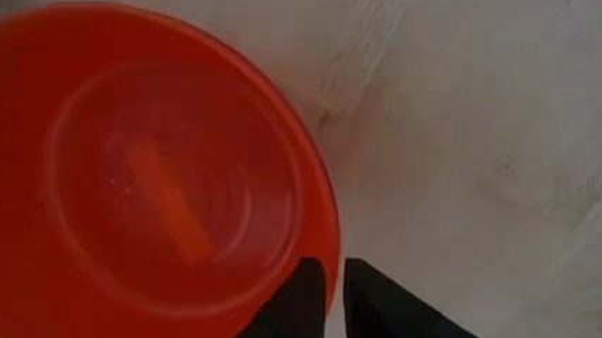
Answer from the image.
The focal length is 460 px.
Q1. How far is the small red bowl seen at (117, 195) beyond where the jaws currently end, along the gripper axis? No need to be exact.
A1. About 44 mm

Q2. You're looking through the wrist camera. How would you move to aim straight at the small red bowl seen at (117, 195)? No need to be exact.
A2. 69 mm to the left, 5 mm up

